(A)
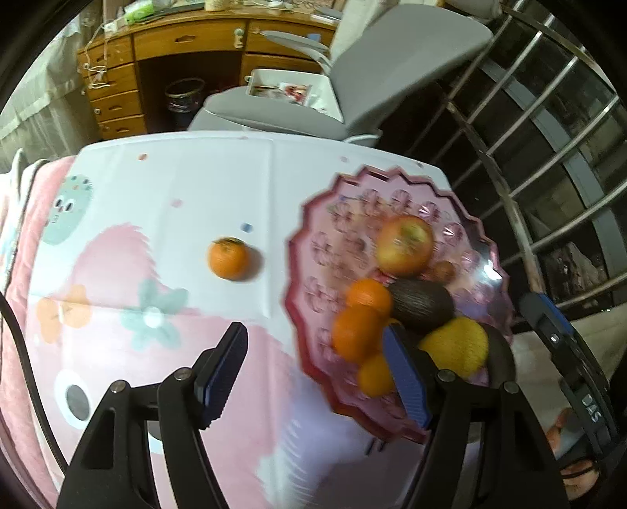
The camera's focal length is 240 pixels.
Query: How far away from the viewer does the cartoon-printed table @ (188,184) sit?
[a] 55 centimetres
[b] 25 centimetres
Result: b
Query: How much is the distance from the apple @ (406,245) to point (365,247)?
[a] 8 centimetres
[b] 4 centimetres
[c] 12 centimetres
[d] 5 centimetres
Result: d
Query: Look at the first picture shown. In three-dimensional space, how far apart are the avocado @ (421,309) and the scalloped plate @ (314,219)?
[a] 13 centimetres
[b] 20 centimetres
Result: a
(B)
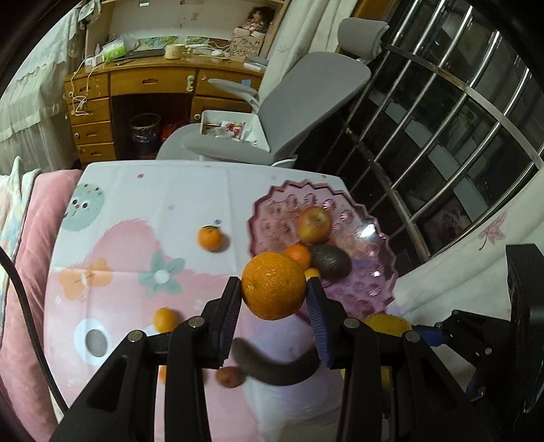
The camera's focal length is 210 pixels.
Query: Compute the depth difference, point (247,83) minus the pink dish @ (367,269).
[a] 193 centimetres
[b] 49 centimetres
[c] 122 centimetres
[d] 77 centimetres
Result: b
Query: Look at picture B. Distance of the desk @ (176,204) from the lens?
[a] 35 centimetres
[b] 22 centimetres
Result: a
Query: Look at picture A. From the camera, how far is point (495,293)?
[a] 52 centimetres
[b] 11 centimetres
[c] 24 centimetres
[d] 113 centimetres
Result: c
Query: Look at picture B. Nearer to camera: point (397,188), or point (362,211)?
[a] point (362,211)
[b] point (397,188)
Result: a
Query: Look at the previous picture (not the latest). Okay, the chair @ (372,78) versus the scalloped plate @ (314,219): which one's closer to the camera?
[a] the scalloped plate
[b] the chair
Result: a
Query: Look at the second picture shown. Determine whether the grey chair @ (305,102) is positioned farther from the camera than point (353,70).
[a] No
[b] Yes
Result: b
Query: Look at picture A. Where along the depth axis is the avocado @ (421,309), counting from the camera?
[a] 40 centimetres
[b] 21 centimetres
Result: b
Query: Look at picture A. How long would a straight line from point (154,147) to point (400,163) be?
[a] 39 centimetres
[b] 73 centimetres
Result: a
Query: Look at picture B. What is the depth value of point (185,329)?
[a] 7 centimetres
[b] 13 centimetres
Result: a
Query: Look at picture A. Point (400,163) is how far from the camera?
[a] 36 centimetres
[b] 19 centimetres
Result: a
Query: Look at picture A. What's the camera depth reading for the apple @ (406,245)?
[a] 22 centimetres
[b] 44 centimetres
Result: a
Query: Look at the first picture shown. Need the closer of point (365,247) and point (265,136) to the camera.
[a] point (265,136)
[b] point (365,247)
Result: b
